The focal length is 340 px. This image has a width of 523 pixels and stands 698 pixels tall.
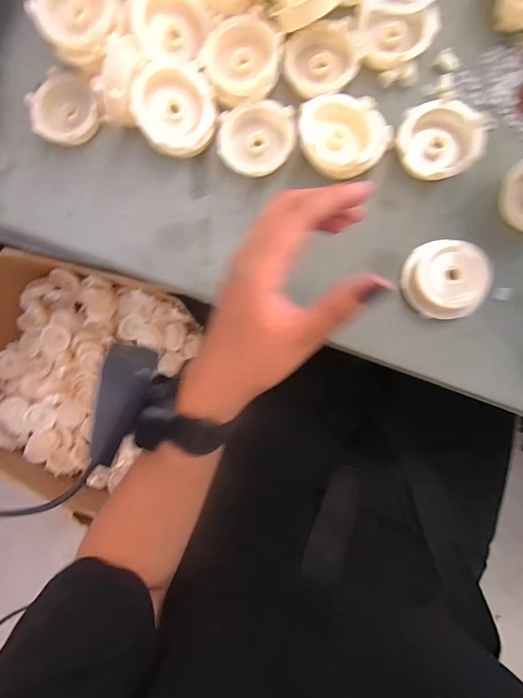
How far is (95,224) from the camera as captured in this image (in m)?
0.293

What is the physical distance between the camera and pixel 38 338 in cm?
72.7

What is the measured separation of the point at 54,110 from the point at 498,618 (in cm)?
136.6

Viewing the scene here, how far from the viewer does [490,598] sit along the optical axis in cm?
93.1

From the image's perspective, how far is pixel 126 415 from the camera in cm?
19.1

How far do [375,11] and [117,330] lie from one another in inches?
26.72

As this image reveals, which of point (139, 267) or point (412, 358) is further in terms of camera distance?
point (139, 267)

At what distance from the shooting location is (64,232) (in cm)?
29.6

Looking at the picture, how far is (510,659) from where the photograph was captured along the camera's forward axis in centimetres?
85.9

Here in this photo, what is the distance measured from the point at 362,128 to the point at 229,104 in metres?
0.109

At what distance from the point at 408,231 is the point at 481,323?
0.089m

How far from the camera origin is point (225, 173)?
0.937ft

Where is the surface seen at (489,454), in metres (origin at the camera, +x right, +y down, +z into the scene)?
(0.266, 0.123, 0.398)

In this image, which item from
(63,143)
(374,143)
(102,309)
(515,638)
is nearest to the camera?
(374,143)

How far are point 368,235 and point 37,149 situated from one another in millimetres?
294

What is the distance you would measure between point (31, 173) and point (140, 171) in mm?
99

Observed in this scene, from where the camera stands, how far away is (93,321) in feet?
2.457

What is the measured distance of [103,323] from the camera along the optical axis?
0.753m

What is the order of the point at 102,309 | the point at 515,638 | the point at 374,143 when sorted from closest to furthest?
1. the point at 374,143
2. the point at 102,309
3. the point at 515,638

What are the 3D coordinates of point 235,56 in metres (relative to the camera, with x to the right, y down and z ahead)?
(-0.020, -0.225, 0.264)

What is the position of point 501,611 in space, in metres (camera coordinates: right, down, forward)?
(0.638, 0.696, 0.906)

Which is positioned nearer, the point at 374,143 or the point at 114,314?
the point at 374,143
